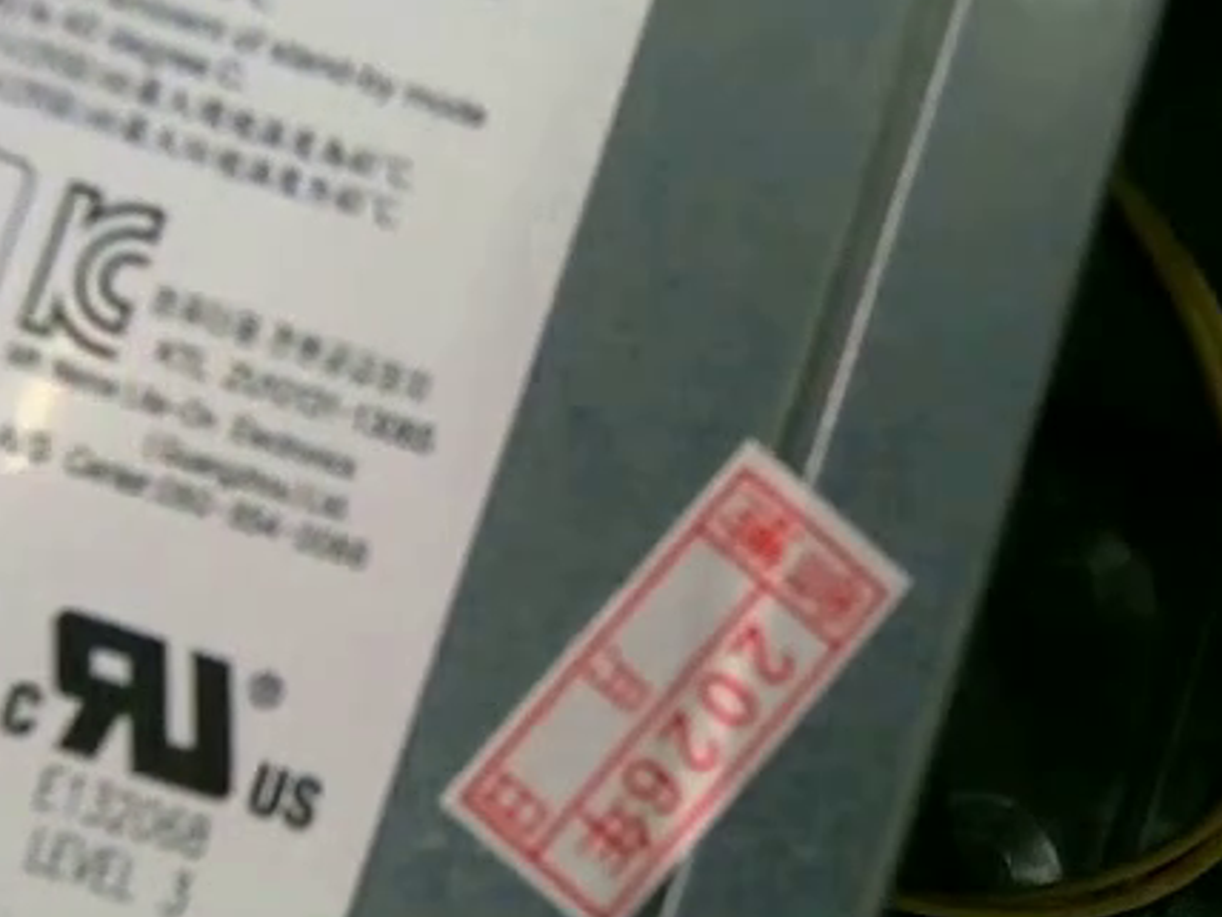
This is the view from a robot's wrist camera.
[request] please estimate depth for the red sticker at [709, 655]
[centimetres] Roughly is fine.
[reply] 4
